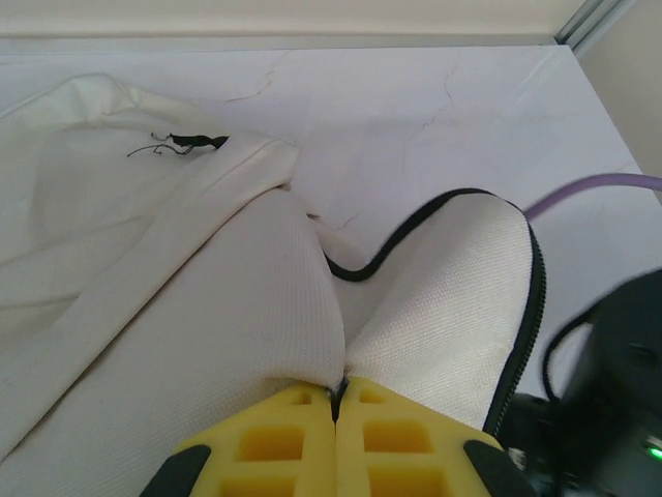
Q: More than 8 centimetres between the camera and point x=582, y=480? Answer yes or no.
A: Yes
Q: i need the depth for point x=562, y=159
A: 49.8 centimetres
Q: Check the photo: how much farther is point x=63, y=151 than point x=335, y=418?
A: 27.1 centimetres
Q: How far does point x=309, y=414 lie from the point of view of this shot?
A: 7.3 centimetres
Q: What depth does the camera see point x=554, y=149 at?
A: 50.2 centimetres
